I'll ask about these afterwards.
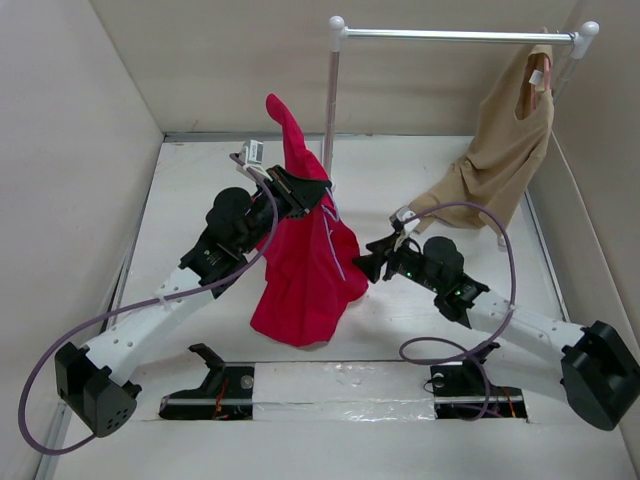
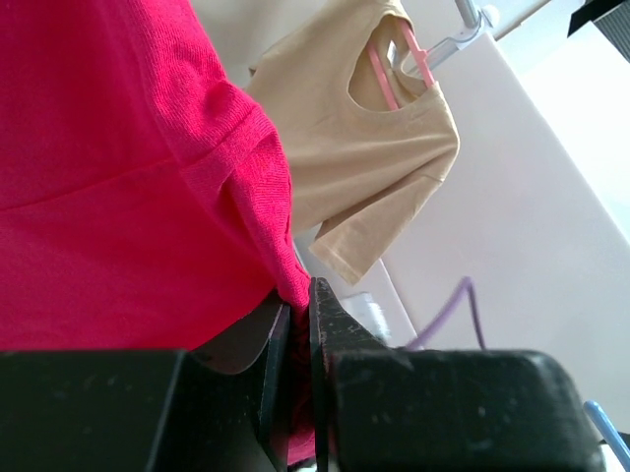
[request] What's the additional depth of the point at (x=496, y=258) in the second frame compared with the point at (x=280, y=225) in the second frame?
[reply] by 22.9 inches
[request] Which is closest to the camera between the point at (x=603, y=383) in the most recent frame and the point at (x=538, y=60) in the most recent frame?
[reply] Looks like the point at (x=603, y=383) in the most recent frame.
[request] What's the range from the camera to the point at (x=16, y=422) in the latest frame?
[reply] 1.2 inches, roughly.
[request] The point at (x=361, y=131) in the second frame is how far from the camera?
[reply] The depth is 22.9 inches.
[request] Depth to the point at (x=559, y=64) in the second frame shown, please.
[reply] I'd say 64.9 inches.
